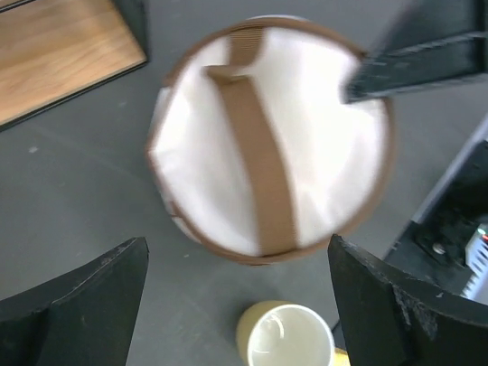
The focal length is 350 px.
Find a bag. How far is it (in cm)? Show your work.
Position in the image: (268, 167)
Opposite edges: (228, 27), (315, 249)
Size in pixels = √((315 - 228)² + (249 - 27)²) = 238 px
Physical size ≈ 15.8 cm
Depth = focal length · physical size / size in pixels = 350 · 15.8 / 238 = 23.2 cm
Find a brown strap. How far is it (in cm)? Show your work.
Position in the image: (248, 122)
Opposite edges: (231, 34), (268, 255)
Size in pixels = √((268 - 231)² + (255 - 34)²) = 224 px
Physical size ≈ 14.9 cm
Depth = focal length · physical size / size in pixels = 350 · 14.9 / 224 = 23.3 cm
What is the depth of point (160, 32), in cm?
45.4
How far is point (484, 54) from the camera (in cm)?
18.8
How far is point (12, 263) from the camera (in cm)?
37.4
